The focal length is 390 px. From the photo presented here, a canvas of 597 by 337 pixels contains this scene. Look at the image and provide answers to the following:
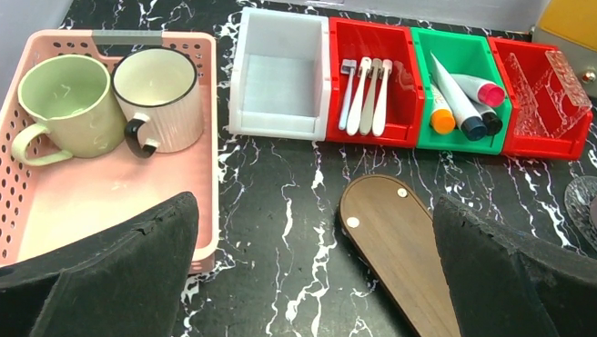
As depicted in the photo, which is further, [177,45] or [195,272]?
[177,45]

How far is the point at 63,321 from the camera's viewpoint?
0.074 m

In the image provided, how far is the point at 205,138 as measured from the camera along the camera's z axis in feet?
1.651

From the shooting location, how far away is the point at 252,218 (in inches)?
18.09

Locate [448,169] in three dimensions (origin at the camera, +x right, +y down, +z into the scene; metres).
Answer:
(0.205, 0.001, 0.526)

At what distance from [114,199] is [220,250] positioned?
13.3 cm

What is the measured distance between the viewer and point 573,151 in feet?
1.702

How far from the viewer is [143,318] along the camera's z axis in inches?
4.21

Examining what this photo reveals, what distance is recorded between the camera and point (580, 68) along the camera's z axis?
0.582 metres

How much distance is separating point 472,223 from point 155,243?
90 millimetres

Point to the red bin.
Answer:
(402, 127)

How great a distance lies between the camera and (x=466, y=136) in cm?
48.4

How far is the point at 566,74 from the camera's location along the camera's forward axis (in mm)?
512

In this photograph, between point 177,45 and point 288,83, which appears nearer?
point 177,45

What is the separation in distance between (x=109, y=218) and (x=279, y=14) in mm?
337

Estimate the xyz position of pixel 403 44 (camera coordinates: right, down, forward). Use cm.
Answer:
(15.2, -17.9, 55.5)

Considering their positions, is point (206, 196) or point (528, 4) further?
point (528, 4)

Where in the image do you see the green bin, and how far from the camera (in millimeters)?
(422, 47), 576 millimeters

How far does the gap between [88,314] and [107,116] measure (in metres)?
0.397
